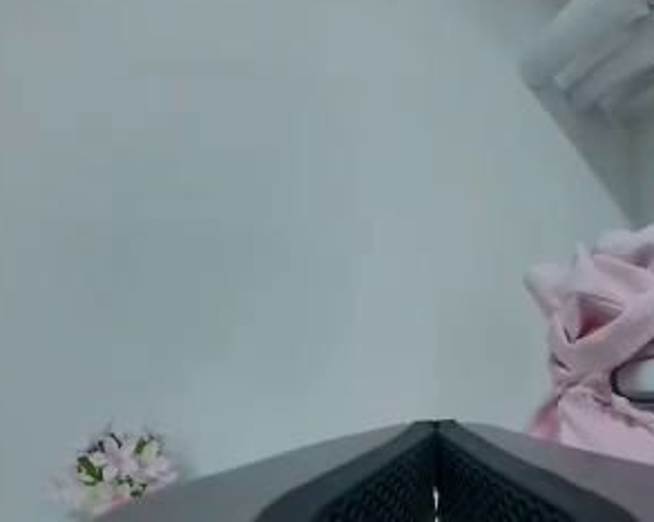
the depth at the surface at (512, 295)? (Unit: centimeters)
roughly 78.2 centimeters
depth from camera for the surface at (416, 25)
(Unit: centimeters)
roughly 87.2 centimeters
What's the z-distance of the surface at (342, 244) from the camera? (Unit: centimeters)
roughly 77.8 centimeters
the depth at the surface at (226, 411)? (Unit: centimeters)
roughly 72.2 centimeters
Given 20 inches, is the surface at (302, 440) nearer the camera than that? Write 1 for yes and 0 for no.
0
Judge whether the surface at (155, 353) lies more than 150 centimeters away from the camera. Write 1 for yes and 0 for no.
0
